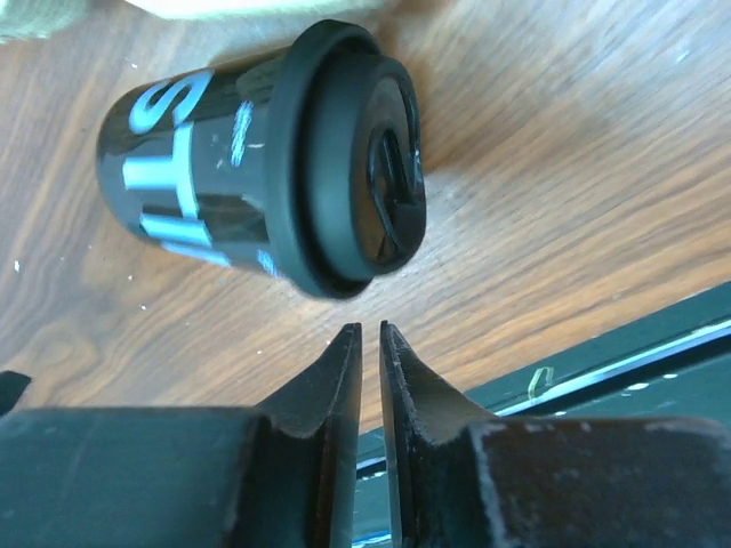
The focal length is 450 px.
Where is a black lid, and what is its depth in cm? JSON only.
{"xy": [346, 206], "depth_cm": 11.8}
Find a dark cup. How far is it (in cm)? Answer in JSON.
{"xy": [275, 164], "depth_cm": 11.5}
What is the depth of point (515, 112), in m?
0.174
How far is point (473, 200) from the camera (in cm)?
19.7
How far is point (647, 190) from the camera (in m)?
0.179
